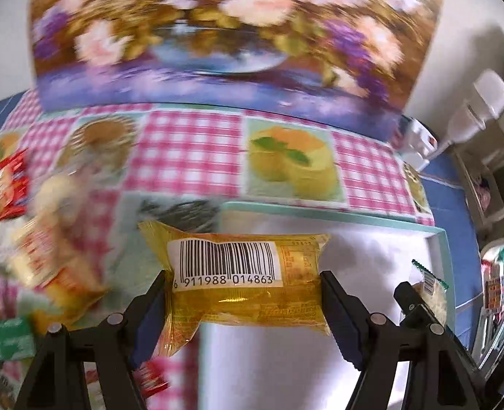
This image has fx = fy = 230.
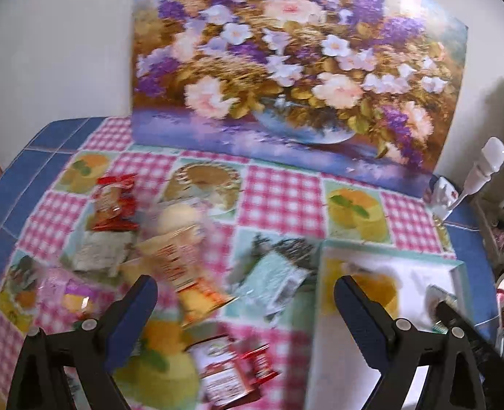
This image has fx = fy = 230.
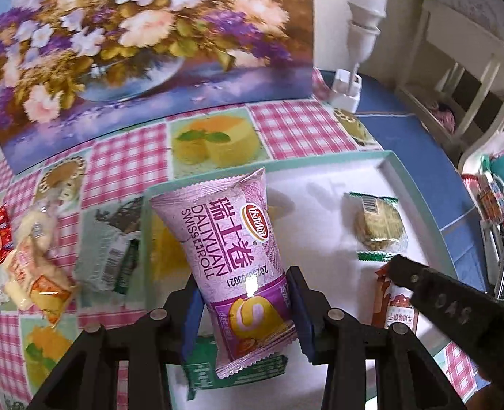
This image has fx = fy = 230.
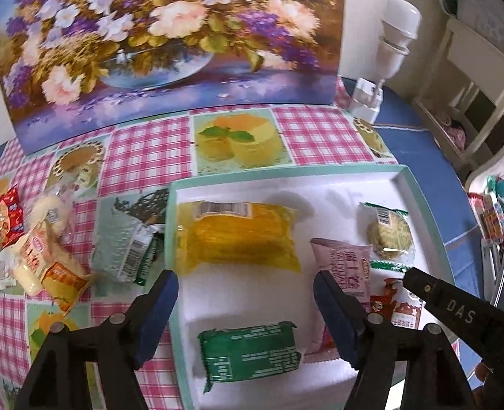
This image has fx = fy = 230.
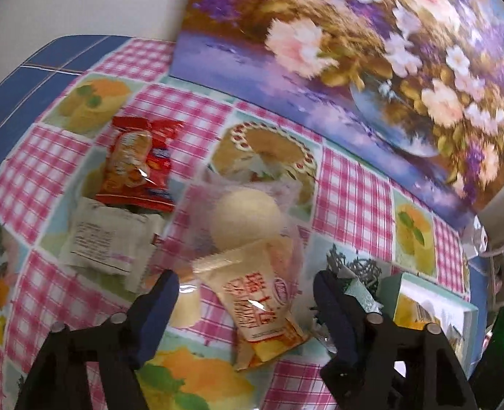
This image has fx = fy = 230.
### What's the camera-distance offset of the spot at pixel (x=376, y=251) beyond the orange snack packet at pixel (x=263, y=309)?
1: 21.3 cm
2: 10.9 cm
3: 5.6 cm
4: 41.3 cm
2

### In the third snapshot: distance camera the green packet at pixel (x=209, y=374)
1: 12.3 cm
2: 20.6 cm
1

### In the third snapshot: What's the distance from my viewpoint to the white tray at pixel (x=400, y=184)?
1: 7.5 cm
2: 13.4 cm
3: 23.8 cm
3

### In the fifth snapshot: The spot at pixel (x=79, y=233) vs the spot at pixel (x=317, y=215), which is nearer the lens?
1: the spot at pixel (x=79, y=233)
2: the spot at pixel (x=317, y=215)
1

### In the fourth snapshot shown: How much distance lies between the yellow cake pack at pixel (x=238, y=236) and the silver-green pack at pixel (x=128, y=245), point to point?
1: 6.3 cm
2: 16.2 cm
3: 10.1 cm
3

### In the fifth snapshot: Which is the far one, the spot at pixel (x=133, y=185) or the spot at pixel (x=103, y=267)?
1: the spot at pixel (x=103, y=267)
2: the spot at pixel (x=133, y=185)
2

